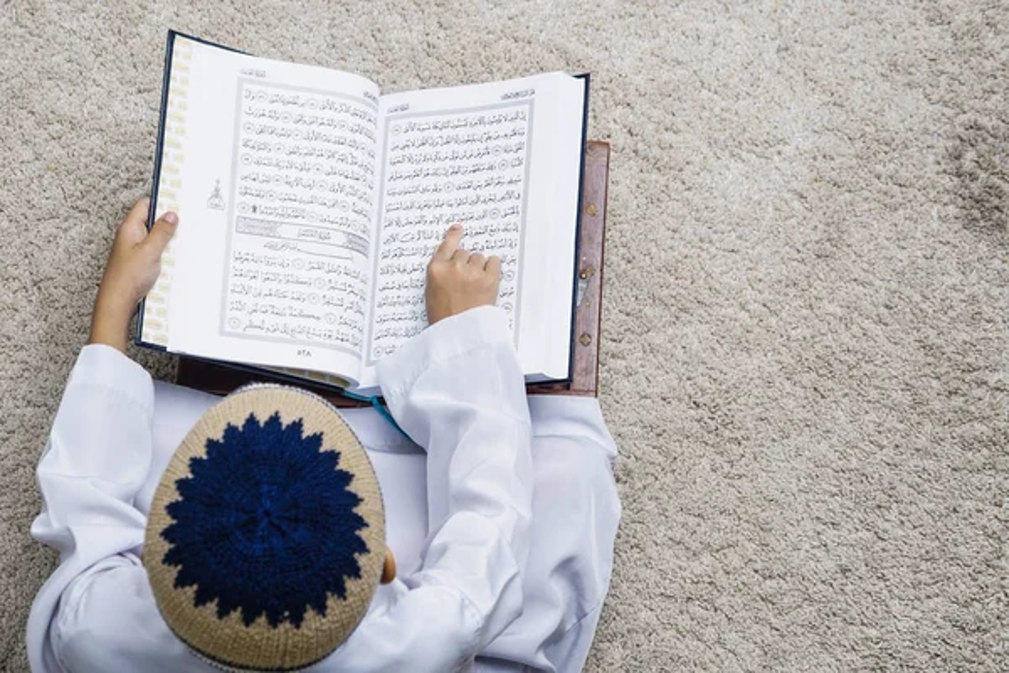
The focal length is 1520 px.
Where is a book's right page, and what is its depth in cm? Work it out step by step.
Pixel: (490, 197)
Opposite edges: (372, 382), (496, 83)
Apparent size = √((496 - 372)² + (382 - 83)²) = 324 px
Actual size ≈ 25.3 cm
Depth = focal length × actual size / apparent size = 1520 × 25.3 / 324 = 118.7 cm
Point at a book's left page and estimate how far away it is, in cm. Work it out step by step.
Pixel: (264, 209)
Opposite edges: (254, 58), (271, 364)
Apparent size = √((271 - 254)² + (364 - 58)²) = 306 px
Actual size ≈ 23.5 cm
Depth = focal length × actual size / apparent size = 1520 × 23.5 / 306 = 116.7 cm
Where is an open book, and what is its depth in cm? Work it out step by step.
Pixel: (353, 211)
Opposite edges: (152, 217), (575, 204)
Apparent size = √((575 - 152)² + (217 - 204)²) = 423 px
Actual size ≈ 32.7 cm
Depth = focal length × actual size / apparent size = 1520 × 32.7 / 423 = 117.5 cm
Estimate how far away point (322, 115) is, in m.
1.181
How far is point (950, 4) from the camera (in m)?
1.462
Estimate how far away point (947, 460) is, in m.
1.388
